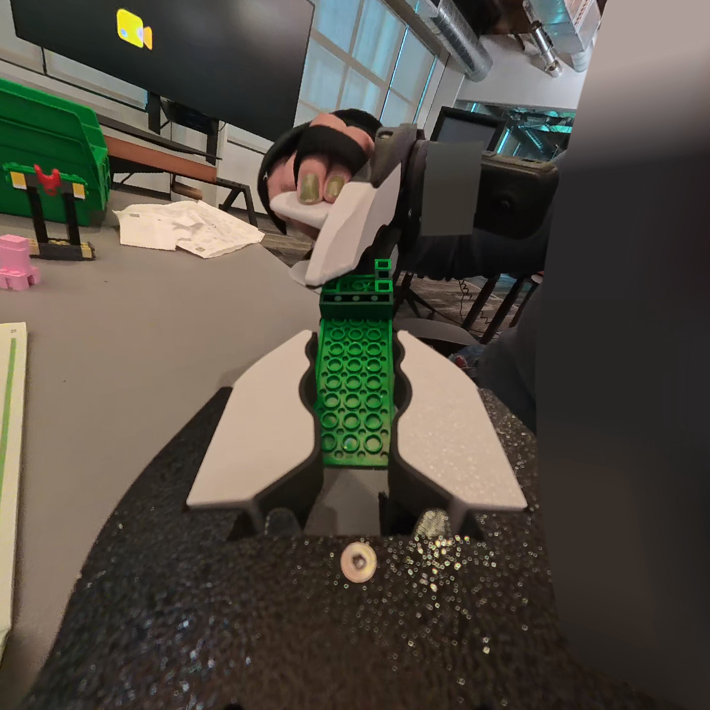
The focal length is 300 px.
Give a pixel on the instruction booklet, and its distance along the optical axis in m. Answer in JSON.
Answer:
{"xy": [11, 422], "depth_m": 0.156}

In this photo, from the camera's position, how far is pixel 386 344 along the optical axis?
0.418 ft

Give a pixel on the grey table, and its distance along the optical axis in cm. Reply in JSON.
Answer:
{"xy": [154, 326], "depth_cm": 26.7}

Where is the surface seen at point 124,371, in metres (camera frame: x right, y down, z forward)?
(-0.164, 0.012, 0.213)

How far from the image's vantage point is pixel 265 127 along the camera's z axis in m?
2.515

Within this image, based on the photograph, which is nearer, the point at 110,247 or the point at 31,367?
the point at 31,367

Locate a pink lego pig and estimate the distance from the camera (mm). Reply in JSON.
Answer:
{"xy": [15, 265], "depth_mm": 247}

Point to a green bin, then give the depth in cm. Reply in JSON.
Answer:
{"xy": [50, 154], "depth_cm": 34.2}

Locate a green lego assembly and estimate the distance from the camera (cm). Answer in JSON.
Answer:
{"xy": [355, 399], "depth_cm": 11.4}

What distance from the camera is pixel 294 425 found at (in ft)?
0.263

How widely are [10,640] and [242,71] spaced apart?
10.374 ft

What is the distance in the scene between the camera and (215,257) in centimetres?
46.3

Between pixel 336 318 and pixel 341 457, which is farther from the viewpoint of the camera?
pixel 336 318

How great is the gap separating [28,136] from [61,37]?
2.417 m

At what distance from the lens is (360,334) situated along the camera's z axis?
0.428 feet

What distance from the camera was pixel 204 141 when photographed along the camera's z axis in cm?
306.2

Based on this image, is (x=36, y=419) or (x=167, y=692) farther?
(x=36, y=419)

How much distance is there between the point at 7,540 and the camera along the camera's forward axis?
0.118 metres

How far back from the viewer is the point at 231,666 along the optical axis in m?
0.039

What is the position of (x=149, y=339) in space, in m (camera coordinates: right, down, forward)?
(-0.173, -0.013, 0.251)

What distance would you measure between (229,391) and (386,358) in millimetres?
61

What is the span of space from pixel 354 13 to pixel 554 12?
7.458 ft
